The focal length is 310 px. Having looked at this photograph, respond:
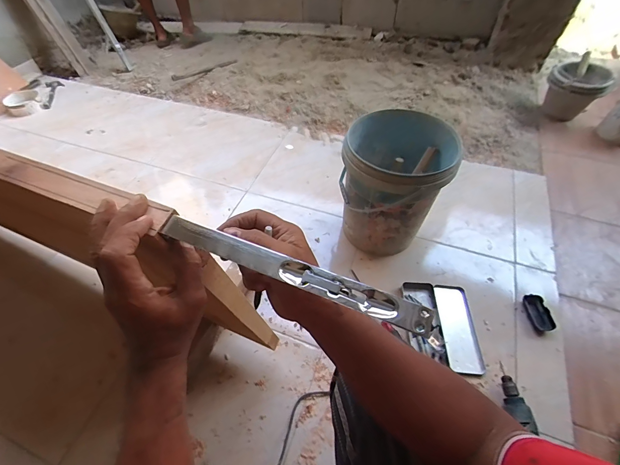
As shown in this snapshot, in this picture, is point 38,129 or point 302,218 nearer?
point 302,218

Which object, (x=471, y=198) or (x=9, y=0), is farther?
(x=9, y=0)

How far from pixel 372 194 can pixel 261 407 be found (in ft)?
2.082

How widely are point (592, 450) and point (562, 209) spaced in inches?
33.12

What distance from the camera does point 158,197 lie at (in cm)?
117.2

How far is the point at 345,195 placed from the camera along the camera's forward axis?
976 mm

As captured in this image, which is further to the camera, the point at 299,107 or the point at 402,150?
the point at 299,107

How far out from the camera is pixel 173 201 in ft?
3.839

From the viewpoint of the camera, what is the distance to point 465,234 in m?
1.154

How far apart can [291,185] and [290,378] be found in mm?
742

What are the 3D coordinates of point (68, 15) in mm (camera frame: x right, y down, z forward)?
(-1544, -1378, 1960)

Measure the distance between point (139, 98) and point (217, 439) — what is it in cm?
173.7

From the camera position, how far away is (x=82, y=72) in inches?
75.42

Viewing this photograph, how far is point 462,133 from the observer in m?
1.582

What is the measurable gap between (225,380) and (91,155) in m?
1.211

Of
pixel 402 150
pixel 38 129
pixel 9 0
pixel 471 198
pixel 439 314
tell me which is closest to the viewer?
pixel 439 314

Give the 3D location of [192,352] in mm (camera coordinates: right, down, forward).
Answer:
(-302, 306, 763)

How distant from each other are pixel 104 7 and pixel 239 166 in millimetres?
1778

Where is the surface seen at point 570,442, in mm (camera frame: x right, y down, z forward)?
(634, 514, 775)

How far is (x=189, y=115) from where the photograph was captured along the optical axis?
5.241 ft

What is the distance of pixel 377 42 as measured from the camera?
2141 mm

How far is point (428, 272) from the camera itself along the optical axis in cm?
102.7

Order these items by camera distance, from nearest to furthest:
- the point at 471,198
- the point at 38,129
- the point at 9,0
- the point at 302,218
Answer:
1. the point at 302,218
2. the point at 471,198
3. the point at 38,129
4. the point at 9,0
